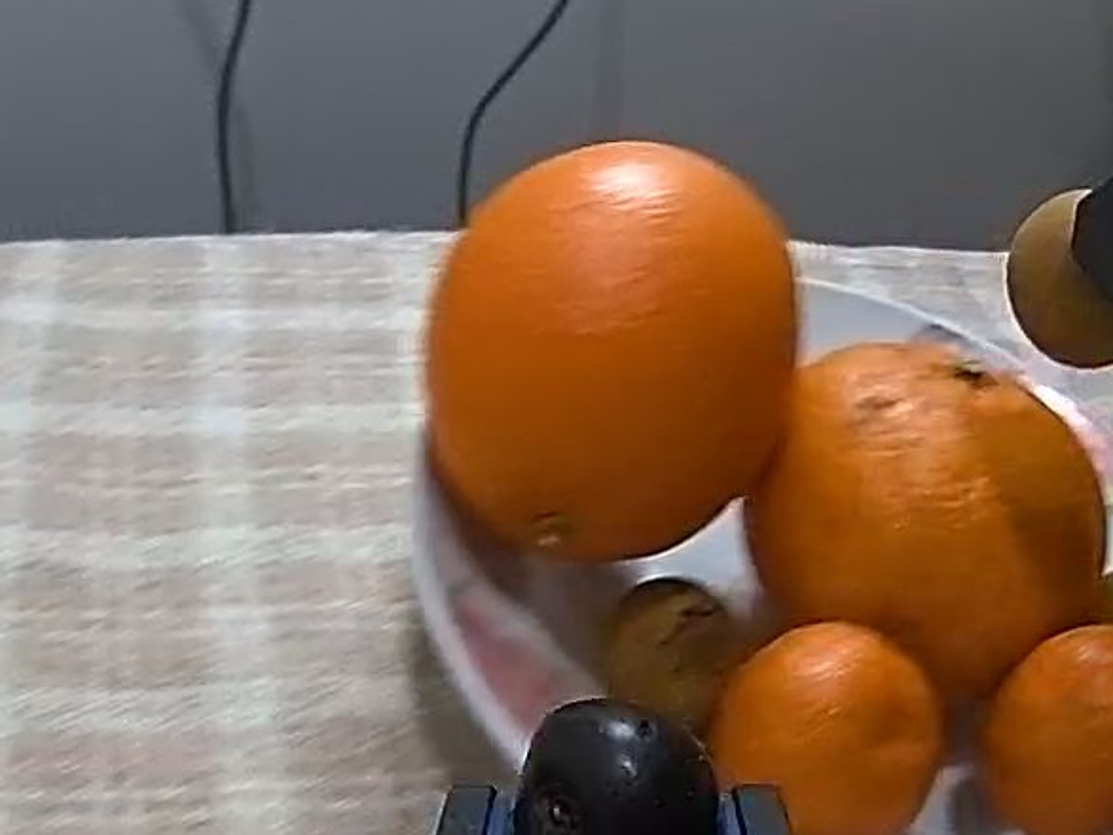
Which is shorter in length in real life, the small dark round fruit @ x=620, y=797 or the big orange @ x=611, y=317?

The small dark round fruit

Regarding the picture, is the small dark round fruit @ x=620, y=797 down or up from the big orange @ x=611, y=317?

Down

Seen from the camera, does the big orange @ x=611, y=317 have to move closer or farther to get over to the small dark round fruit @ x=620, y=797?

Closer

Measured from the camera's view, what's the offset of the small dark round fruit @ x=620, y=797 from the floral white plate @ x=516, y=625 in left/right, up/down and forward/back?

Right: 0.7 in; down: 0.4 in; back: 3.0 in

